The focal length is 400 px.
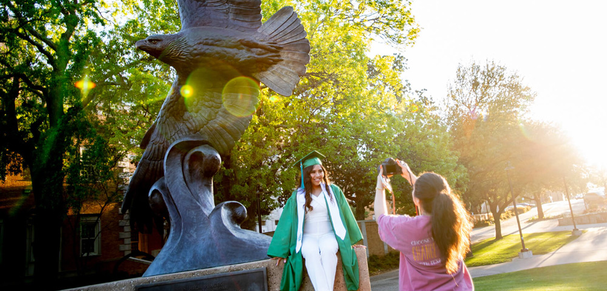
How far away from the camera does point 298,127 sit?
16.4 meters

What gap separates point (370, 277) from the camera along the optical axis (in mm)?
18000

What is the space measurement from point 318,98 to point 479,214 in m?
38.7

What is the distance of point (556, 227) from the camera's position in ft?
107

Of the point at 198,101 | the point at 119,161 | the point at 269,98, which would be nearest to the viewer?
the point at 198,101

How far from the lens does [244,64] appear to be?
5539mm

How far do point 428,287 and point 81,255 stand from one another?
1938 cm

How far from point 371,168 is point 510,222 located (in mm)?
34780

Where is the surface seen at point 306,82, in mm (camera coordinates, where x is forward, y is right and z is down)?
(15969, 110, -2547)

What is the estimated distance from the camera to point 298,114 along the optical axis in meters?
15.3

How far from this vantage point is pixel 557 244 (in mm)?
22547

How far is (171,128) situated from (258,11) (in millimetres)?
2162

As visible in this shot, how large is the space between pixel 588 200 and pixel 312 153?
52659mm

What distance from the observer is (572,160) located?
24.3 metres

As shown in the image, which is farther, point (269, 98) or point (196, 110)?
point (269, 98)

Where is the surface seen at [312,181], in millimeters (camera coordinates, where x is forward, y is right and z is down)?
(4098, 91, 372)

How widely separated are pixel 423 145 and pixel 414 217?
1722 centimetres

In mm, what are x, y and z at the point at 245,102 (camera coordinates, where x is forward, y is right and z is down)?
(5855, -853, -639)

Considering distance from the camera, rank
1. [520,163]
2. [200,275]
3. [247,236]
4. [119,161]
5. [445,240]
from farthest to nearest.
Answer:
1. [520,163]
2. [119,161]
3. [247,236]
4. [200,275]
5. [445,240]

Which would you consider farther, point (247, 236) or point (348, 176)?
point (348, 176)

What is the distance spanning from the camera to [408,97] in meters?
20.0

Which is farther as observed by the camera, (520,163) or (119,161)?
(520,163)

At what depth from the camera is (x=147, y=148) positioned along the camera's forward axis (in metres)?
6.20
